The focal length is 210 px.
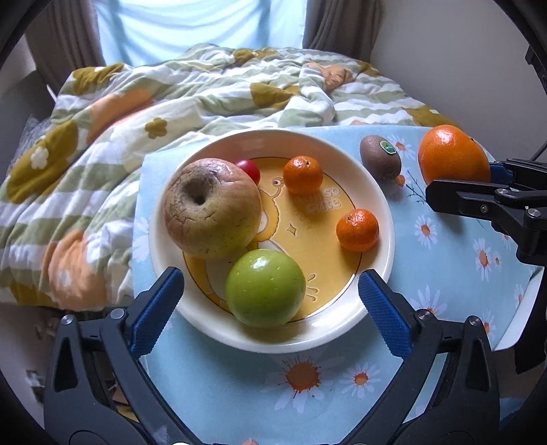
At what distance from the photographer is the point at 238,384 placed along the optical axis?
0.12 m

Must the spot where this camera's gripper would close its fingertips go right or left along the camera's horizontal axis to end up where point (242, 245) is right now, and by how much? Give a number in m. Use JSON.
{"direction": "left", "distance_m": 0.019}

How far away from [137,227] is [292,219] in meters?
0.15

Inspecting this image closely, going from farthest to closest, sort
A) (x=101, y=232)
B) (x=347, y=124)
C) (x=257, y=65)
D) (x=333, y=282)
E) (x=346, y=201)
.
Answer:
(x=257, y=65) → (x=347, y=124) → (x=101, y=232) → (x=346, y=201) → (x=333, y=282)

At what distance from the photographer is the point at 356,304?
0.433 feet

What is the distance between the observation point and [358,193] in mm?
193

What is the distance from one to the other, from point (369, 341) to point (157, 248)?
187 millimetres

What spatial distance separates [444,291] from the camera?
0.16 metres

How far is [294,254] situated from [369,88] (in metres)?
0.90

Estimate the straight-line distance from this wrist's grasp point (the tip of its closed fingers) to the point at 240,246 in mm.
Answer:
23

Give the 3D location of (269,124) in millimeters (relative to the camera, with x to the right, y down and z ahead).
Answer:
(-6, -232, 548)

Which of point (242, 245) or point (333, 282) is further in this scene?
point (333, 282)

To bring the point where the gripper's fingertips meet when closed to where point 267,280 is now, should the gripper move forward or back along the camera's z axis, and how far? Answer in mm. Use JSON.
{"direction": "back", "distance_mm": 18}

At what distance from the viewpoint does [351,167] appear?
7.65 inches

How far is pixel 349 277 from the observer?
162mm

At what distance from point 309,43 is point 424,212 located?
1395mm

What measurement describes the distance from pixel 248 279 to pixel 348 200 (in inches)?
5.30

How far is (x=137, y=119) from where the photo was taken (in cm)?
47.9

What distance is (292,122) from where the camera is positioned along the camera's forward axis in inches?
17.43

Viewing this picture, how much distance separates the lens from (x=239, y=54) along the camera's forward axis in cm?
81.1

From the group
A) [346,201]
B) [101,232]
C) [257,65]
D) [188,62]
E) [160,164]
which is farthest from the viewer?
[257,65]

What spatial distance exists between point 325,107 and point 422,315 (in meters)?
0.54

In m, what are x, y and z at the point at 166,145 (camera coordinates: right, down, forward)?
(-0.286, -0.171, 0.502)

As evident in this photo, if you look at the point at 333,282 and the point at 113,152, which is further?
the point at 113,152

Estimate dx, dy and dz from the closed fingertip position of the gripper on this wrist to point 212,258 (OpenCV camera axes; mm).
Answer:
(-40, -2, 3)

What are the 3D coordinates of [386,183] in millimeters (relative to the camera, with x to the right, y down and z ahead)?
(140, -31, 228)

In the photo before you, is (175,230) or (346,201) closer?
(175,230)
